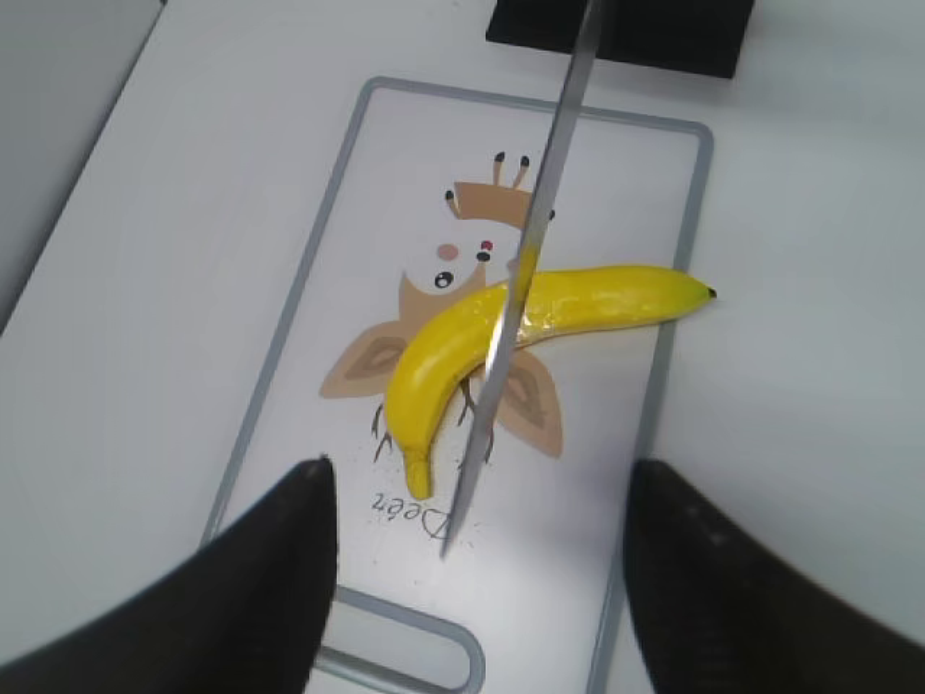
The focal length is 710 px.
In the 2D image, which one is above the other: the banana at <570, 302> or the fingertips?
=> The banana at <570, 302>
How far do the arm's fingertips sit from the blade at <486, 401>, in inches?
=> 10.6 inches
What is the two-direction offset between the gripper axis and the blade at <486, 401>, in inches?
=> Right 0.3 inches / down 4.0 inches
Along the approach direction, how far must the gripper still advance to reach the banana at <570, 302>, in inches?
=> 9.9 inches
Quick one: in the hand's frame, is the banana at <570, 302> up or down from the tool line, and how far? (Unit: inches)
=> Down 1.8 inches
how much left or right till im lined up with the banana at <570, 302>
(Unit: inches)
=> Right 2.0 inches
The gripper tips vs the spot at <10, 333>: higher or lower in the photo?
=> Lower
